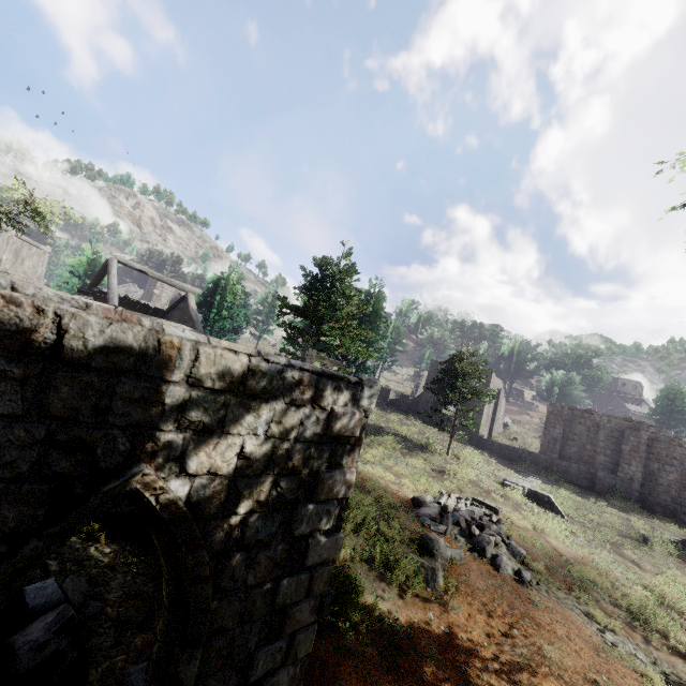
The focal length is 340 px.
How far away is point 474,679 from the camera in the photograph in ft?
21.5

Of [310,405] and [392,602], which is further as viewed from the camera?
[392,602]

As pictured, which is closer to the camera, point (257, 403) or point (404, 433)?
point (257, 403)

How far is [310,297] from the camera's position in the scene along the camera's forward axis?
20594 mm

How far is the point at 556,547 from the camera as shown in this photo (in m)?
14.1

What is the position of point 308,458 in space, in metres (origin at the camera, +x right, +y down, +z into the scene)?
(-0.44, 1.44, 4.30)

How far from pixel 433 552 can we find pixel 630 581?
1002 centimetres

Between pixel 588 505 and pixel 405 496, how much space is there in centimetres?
1589

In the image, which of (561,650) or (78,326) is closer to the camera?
(78,326)

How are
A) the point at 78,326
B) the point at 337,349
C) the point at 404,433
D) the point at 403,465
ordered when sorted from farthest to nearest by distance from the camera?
the point at 404,433, the point at 337,349, the point at 403,465, the point at 78,326

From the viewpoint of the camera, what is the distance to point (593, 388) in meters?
61.5

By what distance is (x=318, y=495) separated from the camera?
14.5 ft

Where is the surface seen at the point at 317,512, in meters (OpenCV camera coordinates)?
(-0.32, 2.19, 4.42)

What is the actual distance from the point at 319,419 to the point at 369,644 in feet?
16.8

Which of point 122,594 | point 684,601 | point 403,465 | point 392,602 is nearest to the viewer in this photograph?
point 122,594

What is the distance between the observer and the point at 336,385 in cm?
452

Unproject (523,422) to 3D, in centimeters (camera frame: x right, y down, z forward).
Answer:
(2422, 1071, 4600)

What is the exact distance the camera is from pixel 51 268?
68.8m

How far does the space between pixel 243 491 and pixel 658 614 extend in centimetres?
1545

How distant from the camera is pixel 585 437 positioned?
2673cm

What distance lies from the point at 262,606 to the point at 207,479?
191 cm

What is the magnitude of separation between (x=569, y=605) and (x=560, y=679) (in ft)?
13.8

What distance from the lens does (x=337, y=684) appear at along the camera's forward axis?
5.38m
